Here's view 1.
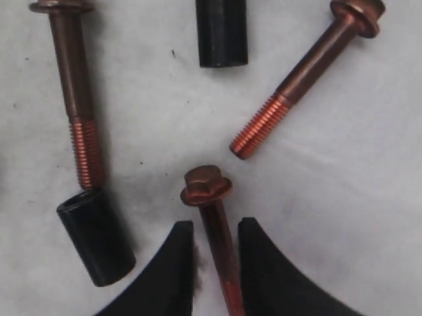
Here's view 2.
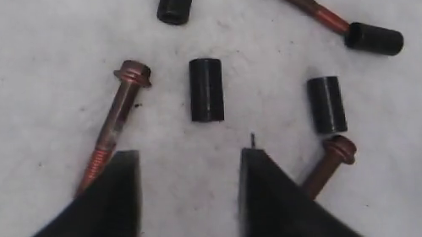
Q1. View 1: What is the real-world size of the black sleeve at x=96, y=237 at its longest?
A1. 0.038 m.

